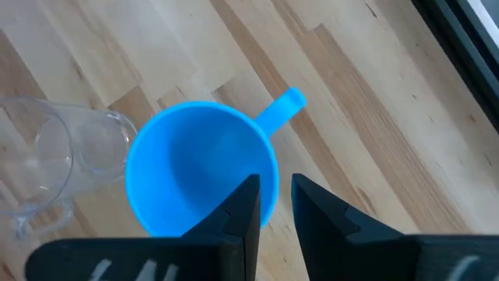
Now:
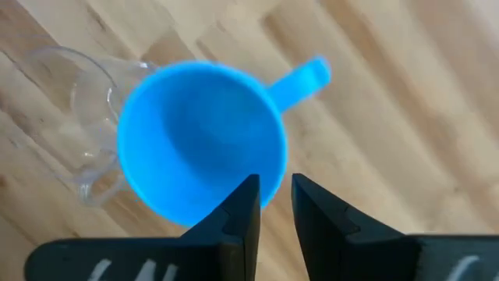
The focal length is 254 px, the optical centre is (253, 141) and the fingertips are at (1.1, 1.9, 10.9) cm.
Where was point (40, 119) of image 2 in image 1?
[3, 148]
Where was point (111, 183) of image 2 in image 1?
[55, 218]
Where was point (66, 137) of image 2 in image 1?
[27, 170]
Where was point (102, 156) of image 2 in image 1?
[54, 191]
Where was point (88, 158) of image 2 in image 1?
[42, 191]
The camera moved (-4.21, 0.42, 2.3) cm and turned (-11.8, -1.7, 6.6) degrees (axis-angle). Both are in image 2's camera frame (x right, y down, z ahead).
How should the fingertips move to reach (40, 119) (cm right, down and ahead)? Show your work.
Same point in image 1: (3, 148)
Lens distortion: small
Corrected for the turn = (3, 148) rotated by (11.8, 1.7, -6.6) degrees = (16, 124)
Parallax in x = 16 − 40 = -24 px
Pixels from centre = 16 − 253 = -237 px
Depth = (focal length × move right − pixels from centre × move ahead) ÷ parallax = (254 × (-4.21) − (-237) × 2.3) ÷ (-24) = (-1069.34 − (-545.1)) ÷ (-24) = -524.24 ÷ (-24) = 21.8 cm
Right of the camera ≈ -18.5 cm
Down from the camera ≈ -1.9 cm
Offset = (right, down, depth) − fingertips = (-18.5, -1.9, 21.8) − (1.1, 1.9, 10.9) = (-19.6, -3.8, 10.9) cm
Between the fingers? no
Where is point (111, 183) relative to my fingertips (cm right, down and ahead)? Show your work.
Same point in image 1: (55, 218)
Lens distortion: small
Corrected for the turn = (55, 218) rotated by (11.8, 1.7, -6.6) degrees = (82, 183)
Parallax in x = 82 − 111 = -29 px
Pixels from centre = 82 − 253 = -171 px
Depth = (focal length × move right − pixels from centre × move ahead) ÷ parallax = (254 × (-4.21) − (-171) × 2.3) ÷ (-29) = (-1069.34 − (-393.3)) ÷ (-29) = -676.04 ÷ (-29) = 23.3 cm
Right of the camera ≈ -13.2 cm
Down from the camera ≈ 3.9 cm
Offset = (right, down, depth) − fingertips = (-13.2, 3.9, 23.3) − (1.1, 1.9, 10.9) = (-14.3, 2.0, 12.4) cm
Between the fingers? no
